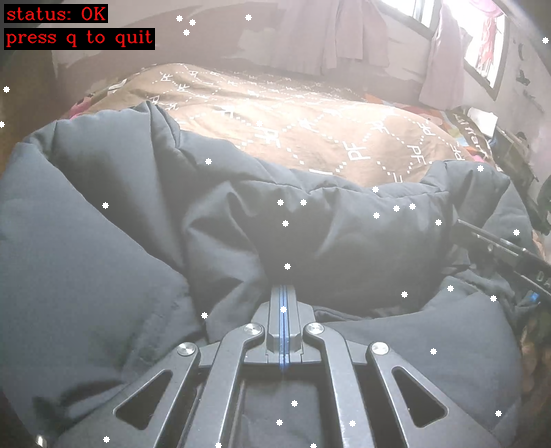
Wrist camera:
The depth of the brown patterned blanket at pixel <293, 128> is 0.227 m.
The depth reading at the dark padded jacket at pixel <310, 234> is 0.120 m.
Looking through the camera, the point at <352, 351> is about 0.070 m away.
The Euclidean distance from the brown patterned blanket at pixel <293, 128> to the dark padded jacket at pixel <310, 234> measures 0.163 m.
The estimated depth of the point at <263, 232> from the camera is 0.116 m.
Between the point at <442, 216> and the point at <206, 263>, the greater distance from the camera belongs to the point at <442, 216>.
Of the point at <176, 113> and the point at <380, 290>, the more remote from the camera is the point at <176, 113>.
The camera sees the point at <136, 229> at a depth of 0.094 m.
